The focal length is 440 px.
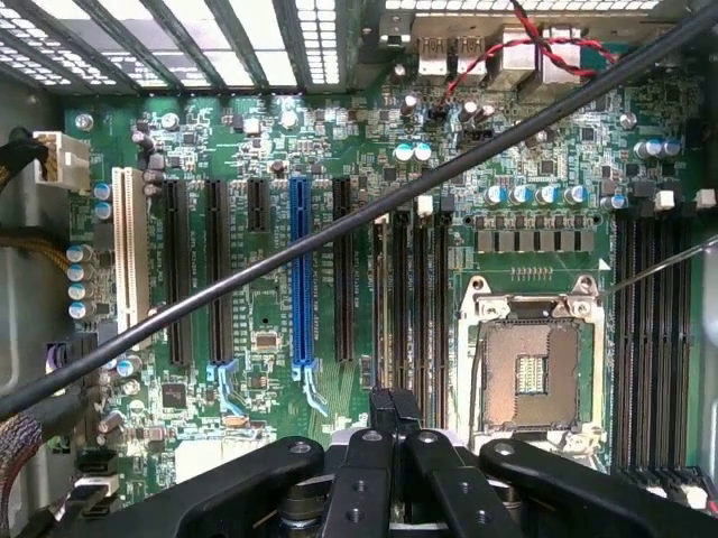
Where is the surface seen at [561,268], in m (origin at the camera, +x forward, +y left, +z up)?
(0.226, -0.104, 0.003)

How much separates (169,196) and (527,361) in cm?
19.6

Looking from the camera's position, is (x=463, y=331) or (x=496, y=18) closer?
(x=496, y=18)

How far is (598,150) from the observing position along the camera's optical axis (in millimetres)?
223

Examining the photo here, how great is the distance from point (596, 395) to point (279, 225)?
7.30 inches

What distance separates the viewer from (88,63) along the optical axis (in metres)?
0.181

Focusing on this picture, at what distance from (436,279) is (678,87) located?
0.520 feet

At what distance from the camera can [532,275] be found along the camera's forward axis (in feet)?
0.739

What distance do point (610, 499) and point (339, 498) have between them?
0.051m

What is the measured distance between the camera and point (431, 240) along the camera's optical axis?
22.3 cm

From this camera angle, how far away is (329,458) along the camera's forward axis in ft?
0.353

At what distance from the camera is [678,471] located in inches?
8.93

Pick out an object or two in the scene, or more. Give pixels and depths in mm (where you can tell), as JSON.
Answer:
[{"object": "red-and-black twisted wire", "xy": [553, 57]}, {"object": "motherboard", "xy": [279, 124], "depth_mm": 219}]

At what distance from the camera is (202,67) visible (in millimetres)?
189

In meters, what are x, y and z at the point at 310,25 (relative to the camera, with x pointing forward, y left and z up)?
(0.150, 0.017, 0.086)

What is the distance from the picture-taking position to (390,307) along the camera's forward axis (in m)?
0.223

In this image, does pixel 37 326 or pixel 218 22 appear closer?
pixel 218 22

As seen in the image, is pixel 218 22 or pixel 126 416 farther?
pixel 126 416
